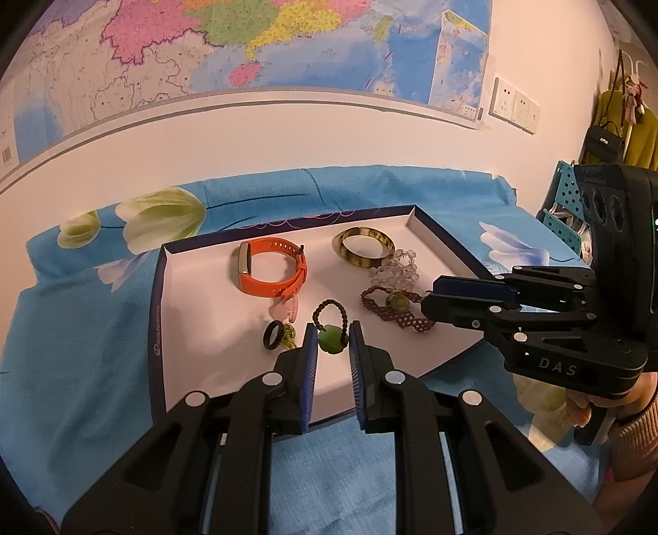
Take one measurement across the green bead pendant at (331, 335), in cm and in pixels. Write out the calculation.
True size ≈ 1.5 cm
Edges: (330, 354), (333, 325)
Size in pixels = √((333 - 330)² + (354 - 325)²) = 29 px
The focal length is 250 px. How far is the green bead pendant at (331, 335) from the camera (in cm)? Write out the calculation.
Depth = focal length × true size / size in pixels = 250 × 1.5 / 29 = 12.9 cm
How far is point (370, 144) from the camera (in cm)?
33.8
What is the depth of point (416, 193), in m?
0.393
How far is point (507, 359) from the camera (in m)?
0.093
